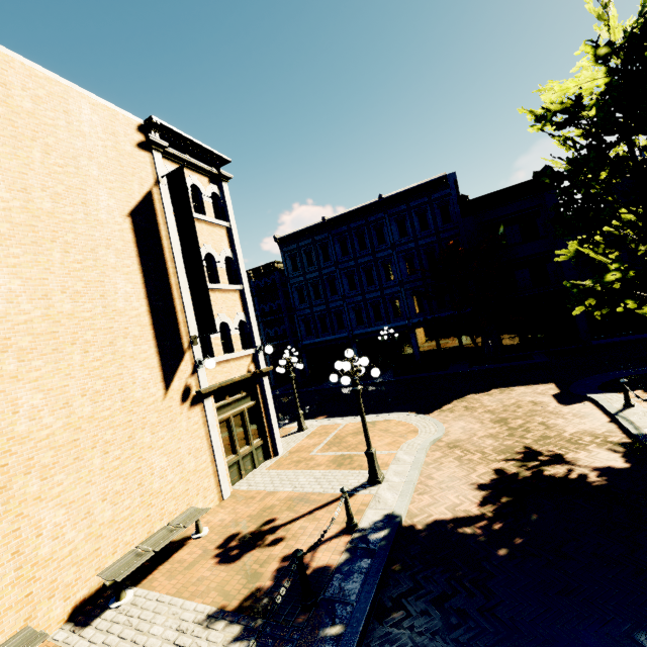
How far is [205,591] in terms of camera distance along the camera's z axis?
20.2ft

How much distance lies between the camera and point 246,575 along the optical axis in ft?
20.8

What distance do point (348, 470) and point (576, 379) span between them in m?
11.7

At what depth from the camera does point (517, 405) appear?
12.8 metres

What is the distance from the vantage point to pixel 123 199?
8859 mm

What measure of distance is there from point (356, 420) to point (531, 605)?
10.4 metres

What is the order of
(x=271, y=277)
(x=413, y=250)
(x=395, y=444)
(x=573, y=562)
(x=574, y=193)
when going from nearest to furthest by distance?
1. (x=573, y=562)
2. (x=574, y=193)
3. (x=395, y=444)
4. (x=413, y=250)
5. (x=271, y=277)

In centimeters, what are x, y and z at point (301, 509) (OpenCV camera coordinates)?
(-56, 478, 834)

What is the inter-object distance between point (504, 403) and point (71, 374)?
14.5 m

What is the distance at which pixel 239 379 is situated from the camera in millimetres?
11305

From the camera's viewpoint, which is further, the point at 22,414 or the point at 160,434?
the point at 160,434

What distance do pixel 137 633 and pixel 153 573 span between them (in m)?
1.64

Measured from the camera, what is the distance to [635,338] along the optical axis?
19.2 metres

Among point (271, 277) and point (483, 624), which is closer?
point (483, 624)

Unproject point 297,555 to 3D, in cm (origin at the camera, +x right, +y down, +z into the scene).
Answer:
(-42, 382, 532)

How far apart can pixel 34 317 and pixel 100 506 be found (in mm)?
4209

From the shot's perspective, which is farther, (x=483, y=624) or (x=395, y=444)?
(x=395, y=444)

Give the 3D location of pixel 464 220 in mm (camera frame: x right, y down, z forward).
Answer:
(9890, -7196, 22688)

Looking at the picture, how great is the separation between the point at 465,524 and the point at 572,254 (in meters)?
8.96

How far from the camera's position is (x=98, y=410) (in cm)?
727

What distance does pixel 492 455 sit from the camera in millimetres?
9250

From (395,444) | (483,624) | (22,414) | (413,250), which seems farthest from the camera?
(413,250)

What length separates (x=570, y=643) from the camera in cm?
408
